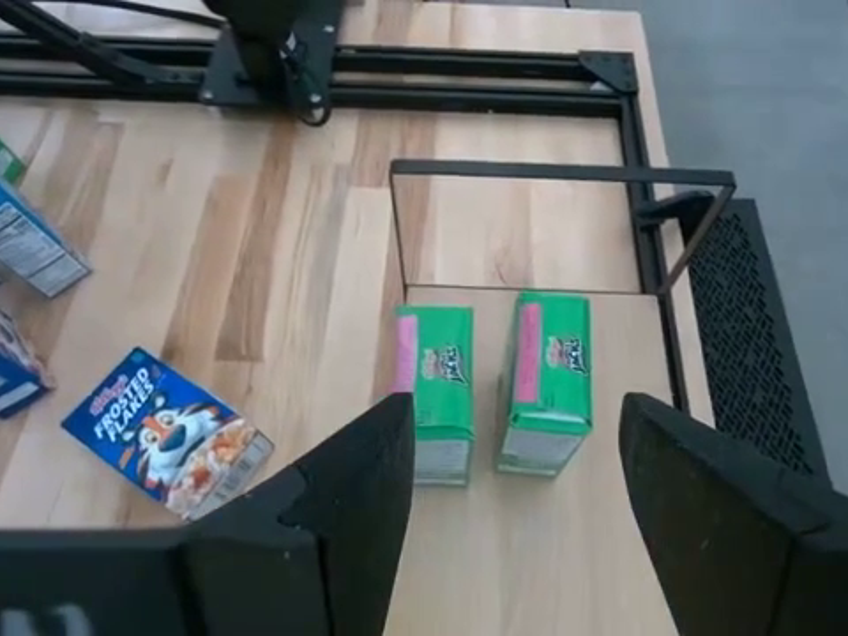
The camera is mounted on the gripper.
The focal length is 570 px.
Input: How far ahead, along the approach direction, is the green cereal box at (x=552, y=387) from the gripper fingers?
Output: 6.1 inches forward.
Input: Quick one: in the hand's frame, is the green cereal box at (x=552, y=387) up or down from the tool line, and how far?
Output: It's 2.8 inches down.
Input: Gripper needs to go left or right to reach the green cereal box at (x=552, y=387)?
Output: Right, no doubt.
